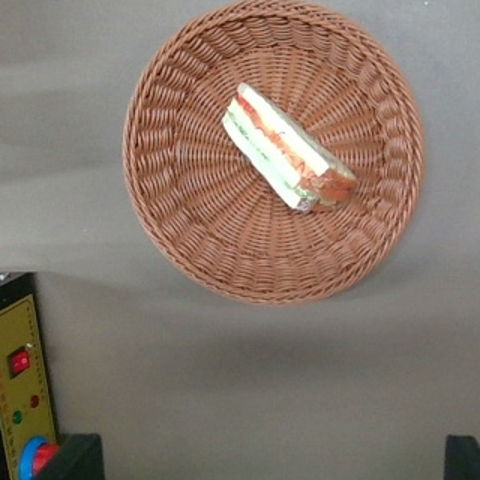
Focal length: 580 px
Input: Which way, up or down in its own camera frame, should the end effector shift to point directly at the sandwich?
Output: Up, as the camera sees it.
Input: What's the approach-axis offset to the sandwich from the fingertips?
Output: 37.6 centimetres more.
